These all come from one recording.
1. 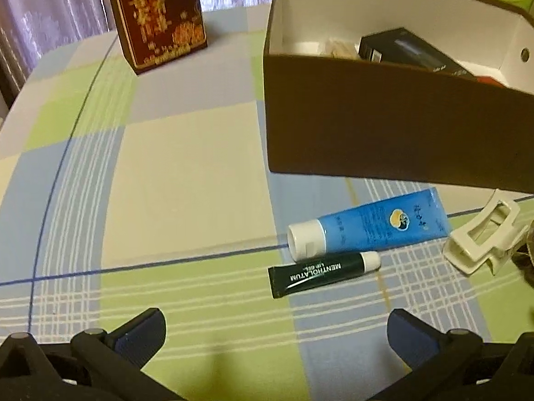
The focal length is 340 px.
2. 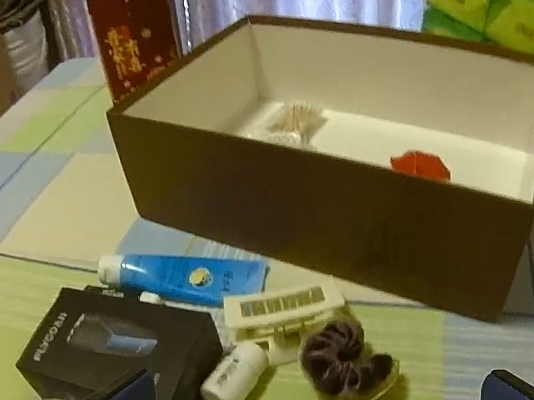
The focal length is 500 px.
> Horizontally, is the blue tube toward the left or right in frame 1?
Right.
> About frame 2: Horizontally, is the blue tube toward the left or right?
Left.
